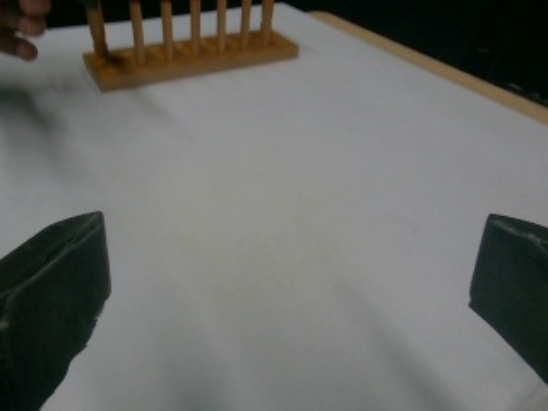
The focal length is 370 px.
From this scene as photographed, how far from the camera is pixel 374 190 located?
28.4 centimetres

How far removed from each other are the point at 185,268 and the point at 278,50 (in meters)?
0.32

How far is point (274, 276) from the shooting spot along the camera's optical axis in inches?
8.50

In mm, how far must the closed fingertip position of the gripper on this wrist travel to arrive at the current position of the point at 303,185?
169

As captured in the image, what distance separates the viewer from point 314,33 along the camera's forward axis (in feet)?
1.77

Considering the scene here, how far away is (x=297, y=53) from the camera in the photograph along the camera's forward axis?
18.07 inches

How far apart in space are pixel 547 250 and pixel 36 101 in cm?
38.6

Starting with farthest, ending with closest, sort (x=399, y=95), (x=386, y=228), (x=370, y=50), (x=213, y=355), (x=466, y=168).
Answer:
1. (x=370, y=50)
2. (x=399, y=95)
3. (x=466, y=168)
4. (x=386, y=228)
5. (x=213, y=355)

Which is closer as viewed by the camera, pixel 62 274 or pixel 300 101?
pixel 62 274

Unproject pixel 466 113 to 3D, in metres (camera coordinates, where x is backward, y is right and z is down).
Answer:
(-0.395, 0.198, -0.095)

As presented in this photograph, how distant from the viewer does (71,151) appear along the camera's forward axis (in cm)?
28.0

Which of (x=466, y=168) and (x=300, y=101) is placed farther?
(x=300, y=101)

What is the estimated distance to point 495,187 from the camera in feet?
1.00

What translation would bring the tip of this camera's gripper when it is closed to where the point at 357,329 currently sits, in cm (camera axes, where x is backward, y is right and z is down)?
(-8.4, 4.1, 5.8)

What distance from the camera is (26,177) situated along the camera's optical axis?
0.830 feet

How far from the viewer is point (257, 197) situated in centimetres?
26.4

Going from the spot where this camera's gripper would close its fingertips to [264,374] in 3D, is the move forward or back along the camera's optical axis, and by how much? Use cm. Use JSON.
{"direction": "forward", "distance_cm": 6.1}

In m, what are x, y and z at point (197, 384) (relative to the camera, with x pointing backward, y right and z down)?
(-0.166, -0.035, 0.081)

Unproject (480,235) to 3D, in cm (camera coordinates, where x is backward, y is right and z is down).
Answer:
(-26.1, 14.0, 2.0)

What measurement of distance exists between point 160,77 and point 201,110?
7.1 centimetres

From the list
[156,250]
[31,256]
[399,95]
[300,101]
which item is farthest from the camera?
[399,95]

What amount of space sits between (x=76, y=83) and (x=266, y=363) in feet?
1.10

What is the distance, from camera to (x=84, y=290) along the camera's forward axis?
0.07m

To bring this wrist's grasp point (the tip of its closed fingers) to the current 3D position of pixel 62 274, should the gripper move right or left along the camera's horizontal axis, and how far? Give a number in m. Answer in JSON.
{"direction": "left", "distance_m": 0.040}

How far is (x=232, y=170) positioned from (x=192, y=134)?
2.34 inches

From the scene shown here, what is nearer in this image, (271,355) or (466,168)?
(271,355)

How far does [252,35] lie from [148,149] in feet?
0.82
